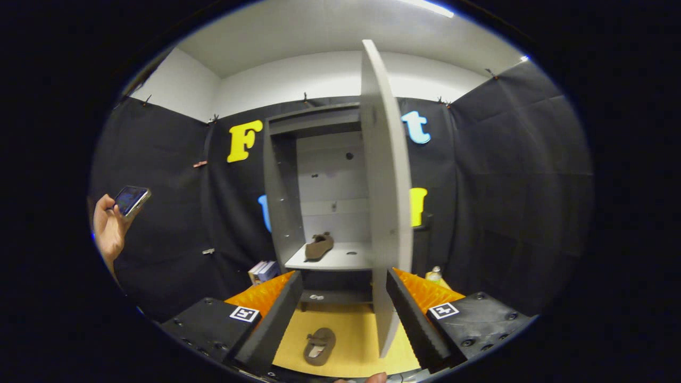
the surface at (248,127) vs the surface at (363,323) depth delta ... 0.42 m
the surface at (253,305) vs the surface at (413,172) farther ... the surface at (413,172)
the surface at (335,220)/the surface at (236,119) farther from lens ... the surface at (236,119)
